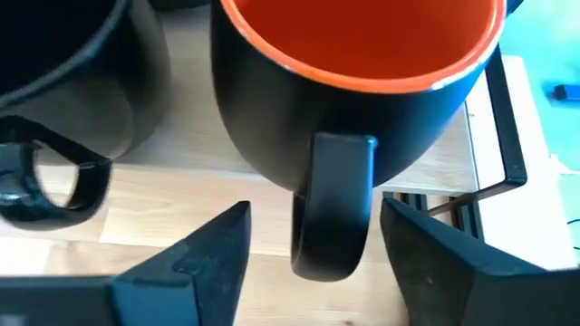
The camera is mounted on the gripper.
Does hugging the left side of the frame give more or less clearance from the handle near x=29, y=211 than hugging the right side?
less
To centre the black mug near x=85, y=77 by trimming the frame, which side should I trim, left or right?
right
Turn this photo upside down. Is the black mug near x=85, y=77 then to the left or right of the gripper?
right
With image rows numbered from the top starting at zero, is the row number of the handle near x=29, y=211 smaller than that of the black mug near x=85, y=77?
no
